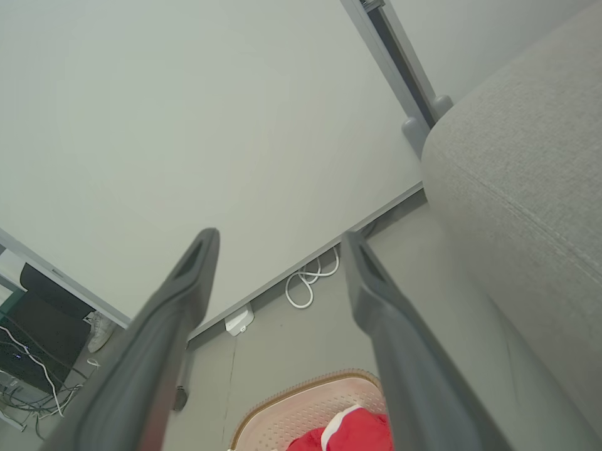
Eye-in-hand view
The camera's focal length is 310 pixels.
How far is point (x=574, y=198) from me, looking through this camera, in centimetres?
Somewhere near 22 cm.
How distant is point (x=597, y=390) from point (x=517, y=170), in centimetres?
I get 18 cm.
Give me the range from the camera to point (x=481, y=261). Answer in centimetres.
34 cm or so.
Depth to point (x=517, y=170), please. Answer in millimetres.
276 mm or so.
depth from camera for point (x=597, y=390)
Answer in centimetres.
Roughly 22 cm from the viewpoint.
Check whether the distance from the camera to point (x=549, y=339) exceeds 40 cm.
no
